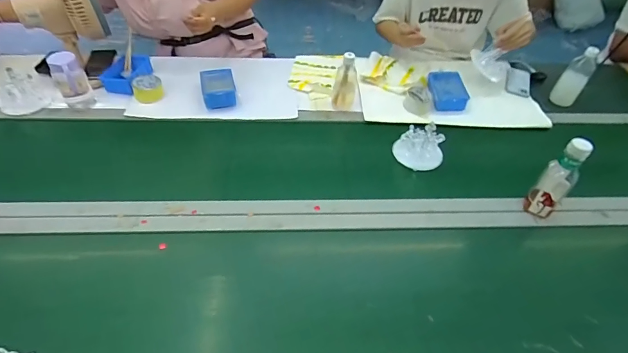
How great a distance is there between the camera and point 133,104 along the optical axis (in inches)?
42.99

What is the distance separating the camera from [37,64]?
117.8 cm

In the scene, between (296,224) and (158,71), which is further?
(158,71)

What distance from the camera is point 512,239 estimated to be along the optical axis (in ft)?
3.401

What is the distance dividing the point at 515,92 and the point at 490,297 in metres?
0.767

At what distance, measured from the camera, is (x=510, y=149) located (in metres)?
1.197

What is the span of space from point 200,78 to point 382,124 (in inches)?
22.27

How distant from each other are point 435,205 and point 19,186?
1.312 m

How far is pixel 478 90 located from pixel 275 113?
2.378 feet

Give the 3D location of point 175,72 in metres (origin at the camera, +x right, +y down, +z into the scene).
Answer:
(-0.427, -0.320, 1.148)

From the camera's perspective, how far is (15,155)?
3.943 ft

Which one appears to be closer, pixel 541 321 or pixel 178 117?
pixel 541 321

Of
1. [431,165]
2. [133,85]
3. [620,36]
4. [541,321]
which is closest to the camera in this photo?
[541,321]

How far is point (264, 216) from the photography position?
2.764 ft

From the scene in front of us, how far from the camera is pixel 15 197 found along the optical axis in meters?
1.237

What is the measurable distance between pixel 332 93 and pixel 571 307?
2.593 ft

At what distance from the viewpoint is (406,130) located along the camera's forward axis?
39.21 inches

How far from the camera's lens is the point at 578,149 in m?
0.768

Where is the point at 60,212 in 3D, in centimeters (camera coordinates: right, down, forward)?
(-55.6, 7.8, 81.7)

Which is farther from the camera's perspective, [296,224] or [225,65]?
[225,65]

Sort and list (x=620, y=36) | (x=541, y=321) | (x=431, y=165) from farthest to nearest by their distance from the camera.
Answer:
(x=620, y=36)
(x=431, y=165)
(x=541, y=321)

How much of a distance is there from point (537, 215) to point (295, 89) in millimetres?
769

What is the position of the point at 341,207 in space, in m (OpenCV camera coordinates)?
(0.065, 0.074, 0.880)
